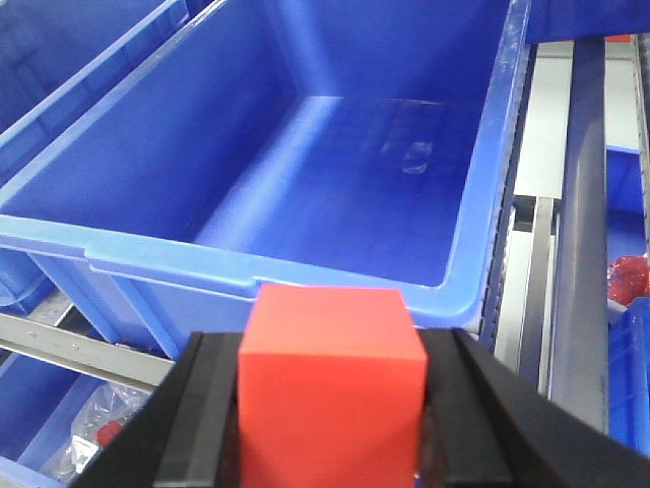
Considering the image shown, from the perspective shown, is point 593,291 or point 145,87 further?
point 145,87

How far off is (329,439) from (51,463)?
3.405 ft

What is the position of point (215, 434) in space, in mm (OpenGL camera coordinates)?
(-16, -31, -76)

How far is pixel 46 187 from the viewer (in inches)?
16.06

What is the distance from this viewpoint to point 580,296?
405 mm

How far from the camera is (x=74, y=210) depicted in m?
0.436

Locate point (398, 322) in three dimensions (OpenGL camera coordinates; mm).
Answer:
(15, -19, -101)

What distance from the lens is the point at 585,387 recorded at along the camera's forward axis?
34.8cm

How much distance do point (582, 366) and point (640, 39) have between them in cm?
55.8

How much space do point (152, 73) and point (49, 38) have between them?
1.297ft

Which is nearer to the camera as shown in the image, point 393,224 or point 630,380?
point 393,224

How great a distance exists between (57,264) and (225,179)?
26.9 cm

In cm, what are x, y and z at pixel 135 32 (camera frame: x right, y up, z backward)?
(-21.2, 22.0, -56.8)

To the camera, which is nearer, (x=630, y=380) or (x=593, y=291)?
(x=593, y=291)

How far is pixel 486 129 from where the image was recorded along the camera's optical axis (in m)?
0.347

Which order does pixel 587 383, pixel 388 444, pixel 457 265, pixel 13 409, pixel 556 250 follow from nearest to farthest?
pixel 388 444 → pixel 457 265 → pixel 587 383 → pixel 556 250 → pixel 13 409

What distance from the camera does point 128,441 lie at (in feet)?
0.246

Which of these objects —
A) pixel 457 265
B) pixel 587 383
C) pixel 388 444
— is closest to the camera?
pixel 388 444

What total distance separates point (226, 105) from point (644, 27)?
56.1 centimetres

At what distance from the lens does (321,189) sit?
23.34 inches

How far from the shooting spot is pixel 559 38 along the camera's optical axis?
0.691 m

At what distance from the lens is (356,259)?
508mm

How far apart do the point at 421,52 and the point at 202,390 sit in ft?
2.082
